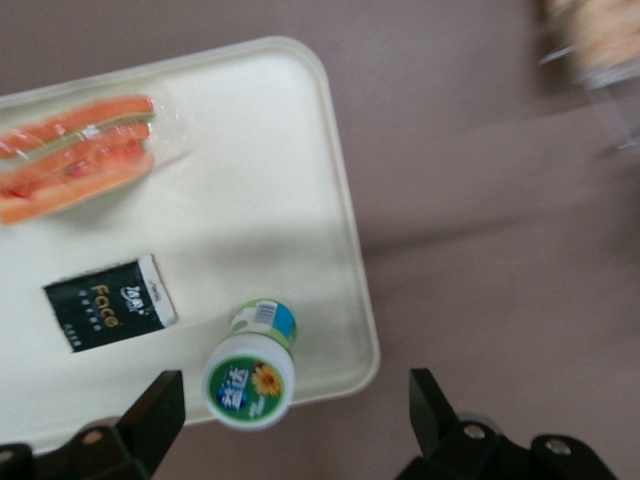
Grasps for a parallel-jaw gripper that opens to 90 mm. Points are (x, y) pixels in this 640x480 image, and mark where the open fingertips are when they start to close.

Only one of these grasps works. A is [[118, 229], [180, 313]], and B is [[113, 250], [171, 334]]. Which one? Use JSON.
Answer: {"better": "B", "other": "blocked"}

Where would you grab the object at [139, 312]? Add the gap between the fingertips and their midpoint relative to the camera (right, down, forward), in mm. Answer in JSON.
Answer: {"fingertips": [[99, 251], [136, 343]], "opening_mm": 76, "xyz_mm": [-157, 44, 291]}

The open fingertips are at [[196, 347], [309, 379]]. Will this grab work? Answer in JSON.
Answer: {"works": true}

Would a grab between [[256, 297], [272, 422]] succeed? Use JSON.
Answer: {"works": true}

